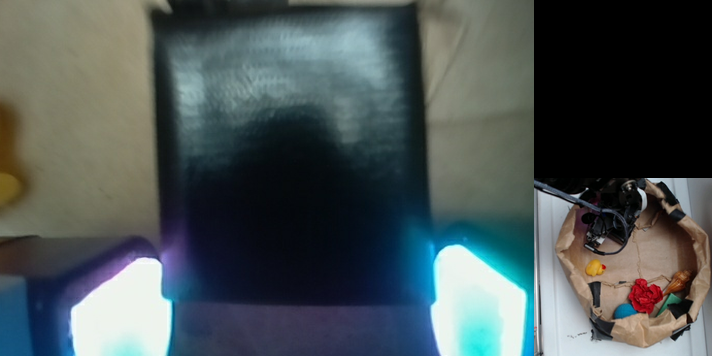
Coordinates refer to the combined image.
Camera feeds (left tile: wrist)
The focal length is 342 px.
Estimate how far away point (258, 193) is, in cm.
7.6
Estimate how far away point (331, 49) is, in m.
0.074
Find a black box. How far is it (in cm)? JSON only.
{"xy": [289, 152], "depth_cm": 7.6}
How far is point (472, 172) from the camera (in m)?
0.074
